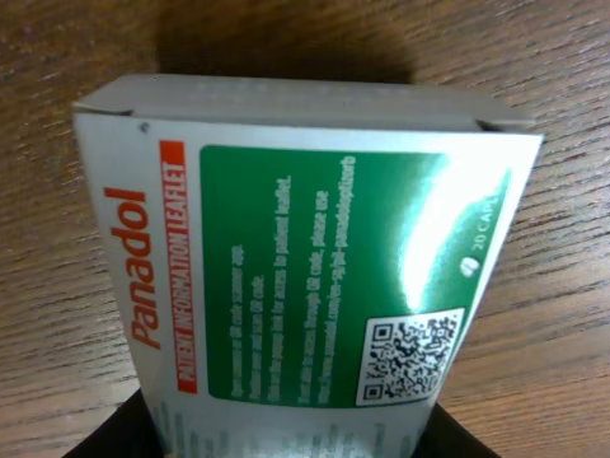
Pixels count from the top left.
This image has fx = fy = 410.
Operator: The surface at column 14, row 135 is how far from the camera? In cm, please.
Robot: 7.4 centimeters
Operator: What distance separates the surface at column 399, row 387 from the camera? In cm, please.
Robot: 6.2 centimeters
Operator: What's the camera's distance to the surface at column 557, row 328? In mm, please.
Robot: 98 millimeters
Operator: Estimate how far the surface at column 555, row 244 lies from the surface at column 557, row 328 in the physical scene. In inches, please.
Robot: 0.9 inches
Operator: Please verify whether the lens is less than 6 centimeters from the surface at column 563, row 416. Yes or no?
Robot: No
